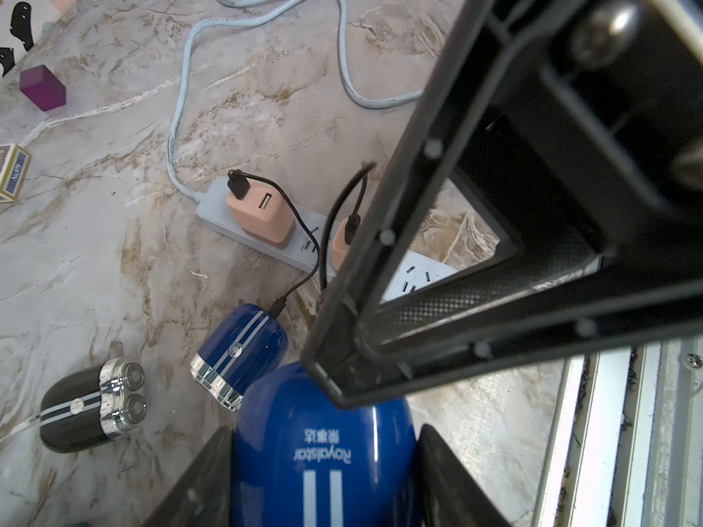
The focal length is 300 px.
From the lens, point 281,113 is about 328mm away.
Along the camera's viewing axis, the blue shaver at pixel 297,411 is 76mm out.
The camera is separated from point 9,456 by 206mm.
Between point 649,399 and point 132,235, the nearer to the camera turns out to be point 649,399.
The camera sees point 518,427 at a depth of 224mm.
